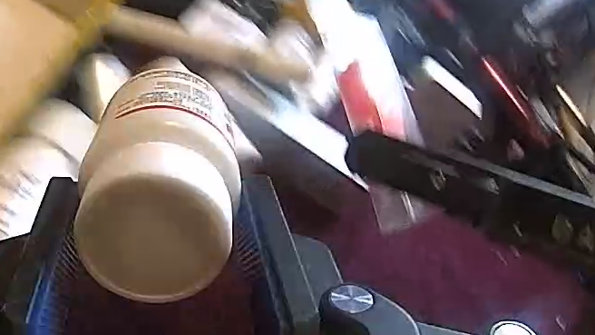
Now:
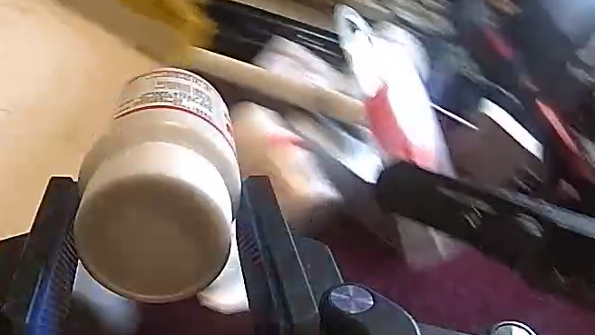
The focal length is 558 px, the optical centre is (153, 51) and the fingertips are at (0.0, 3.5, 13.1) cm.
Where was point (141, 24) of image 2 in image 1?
out of view
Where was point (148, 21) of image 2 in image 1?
out of view
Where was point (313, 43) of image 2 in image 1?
[238, 3]
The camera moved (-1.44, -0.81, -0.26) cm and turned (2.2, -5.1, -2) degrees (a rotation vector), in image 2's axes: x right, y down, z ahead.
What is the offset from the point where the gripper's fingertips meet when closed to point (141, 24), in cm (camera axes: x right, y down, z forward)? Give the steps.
In image 1: out of view, so can't triangulate
Estimated depth ≈ 29.5 cm
Right of the camera = (x − centre x) × depth / focal length = (141 − 153) × 29.5 / 558 = -0.6 cm
Down from the camera = (y − centre y) × depth / focal length = (24 − 51) × 29.5 / 558 = -1.4 cm
Offset = (right, down, depth) − fingertips = (-0.6, -1.4, 29.5) − (0.0, 3.5, 13.1) = (-0.6, -4.9, 16.4) cm
Between the fingers? no
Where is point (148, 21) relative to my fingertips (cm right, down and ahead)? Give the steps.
In image 1: out of view, so can't triangulate
Estimated depth ≈ 29.3 cm
Right of the camera = (x − centre x) × depth / focal length = (148 − 153) × 29.3 / 558 = -0.3 cm
Down from the camera = (y − centre y) × depth / focal length = (21 − 51) × 29.3 / 558 = -1.6 cm
Offset = (right, down, depth) − fingertips = (-0.3, -1.6, 29.3) − (0.0, 3.5, 13.1) = (-0.3, -5.1, 16.2) cm
Between the fingers? no
